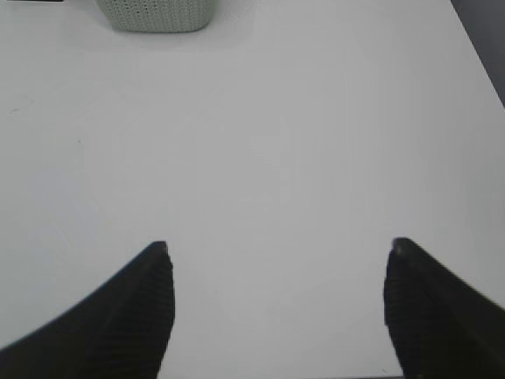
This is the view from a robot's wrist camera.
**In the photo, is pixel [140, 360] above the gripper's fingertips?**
no

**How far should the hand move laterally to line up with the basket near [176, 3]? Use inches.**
4.1 to the left

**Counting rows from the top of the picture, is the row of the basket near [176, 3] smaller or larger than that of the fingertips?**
smaller

